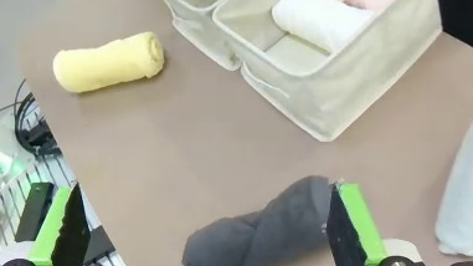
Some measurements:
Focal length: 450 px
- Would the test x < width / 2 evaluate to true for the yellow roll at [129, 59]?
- Yes.
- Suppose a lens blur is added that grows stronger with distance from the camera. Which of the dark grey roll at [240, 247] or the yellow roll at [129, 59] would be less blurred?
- The dark grey roll.
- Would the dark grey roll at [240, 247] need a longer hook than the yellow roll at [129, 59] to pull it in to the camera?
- No.
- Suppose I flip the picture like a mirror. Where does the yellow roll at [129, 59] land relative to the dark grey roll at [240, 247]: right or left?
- Right.
